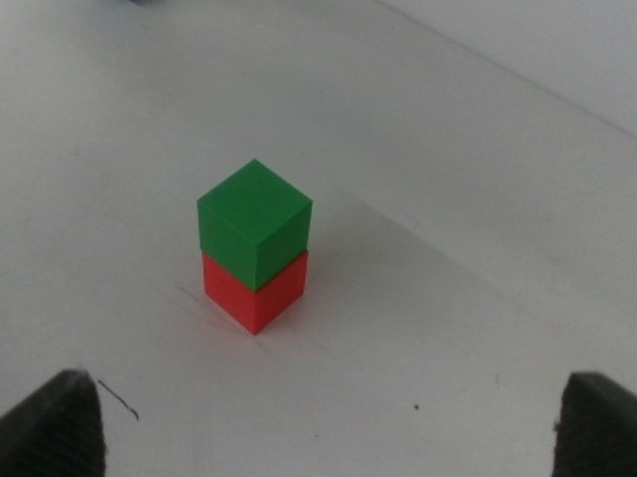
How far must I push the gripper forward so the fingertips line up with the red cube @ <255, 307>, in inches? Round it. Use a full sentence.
Measured along the approach axis, the fingertips are short of the red cube @ <255, 307> by 13 in.
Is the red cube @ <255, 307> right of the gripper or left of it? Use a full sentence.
Horizontally, the red cube @ <255, 307> is offset from the gripper to the left.
